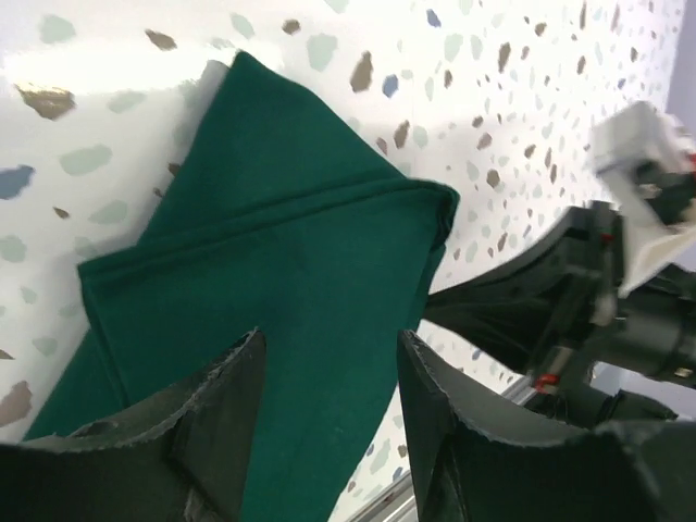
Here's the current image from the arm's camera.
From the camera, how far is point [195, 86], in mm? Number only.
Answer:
209
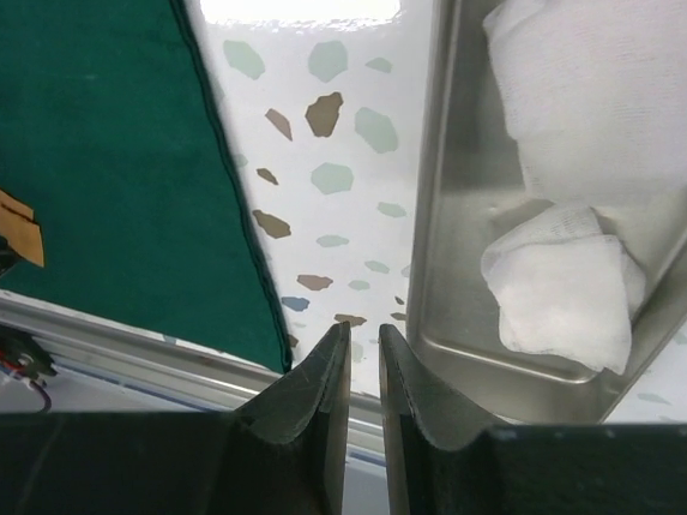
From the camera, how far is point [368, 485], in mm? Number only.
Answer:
424
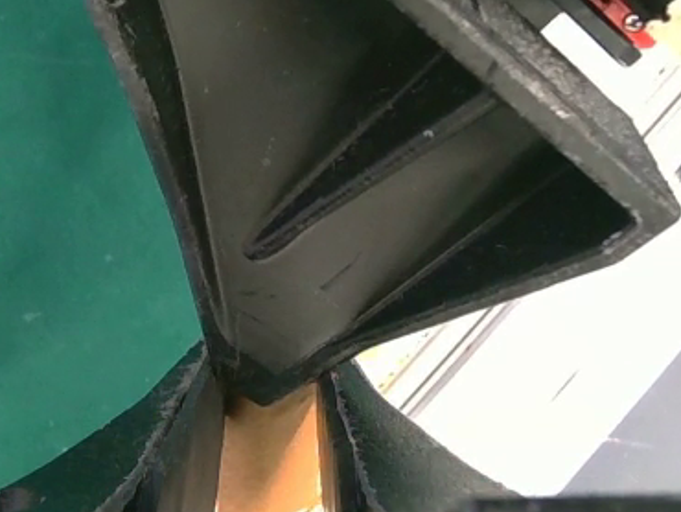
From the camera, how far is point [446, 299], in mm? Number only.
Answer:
97
